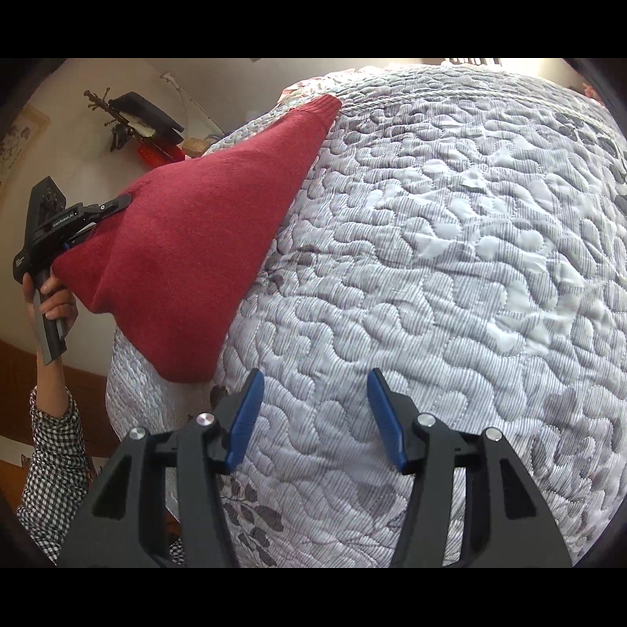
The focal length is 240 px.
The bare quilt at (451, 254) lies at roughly 14.7 centimetres from the camera.
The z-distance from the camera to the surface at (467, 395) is 11.9 centimetres.
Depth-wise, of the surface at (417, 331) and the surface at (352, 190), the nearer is the surface at (417, 331).
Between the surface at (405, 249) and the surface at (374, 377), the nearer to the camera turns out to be the surface at (374, 377).
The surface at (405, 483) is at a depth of 11.7 centimetres.
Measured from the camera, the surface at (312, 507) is 13.7 centimetres away.
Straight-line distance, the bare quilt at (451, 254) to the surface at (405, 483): 15.7 centimetres.
